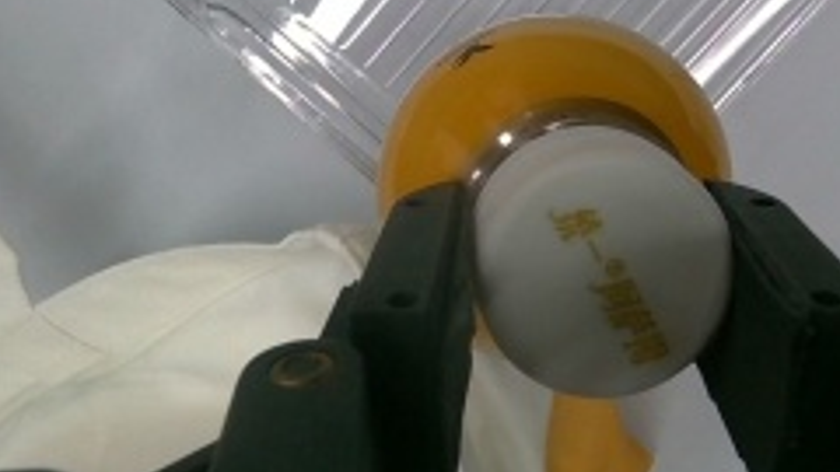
Because of the white cap at column 600, row 229, which side of the frame is the safe lane, right or left?
left
Say the white cap at column 600, row 229 is blown leftward. Does it drift toward the edge or the middle of the image?
the middle
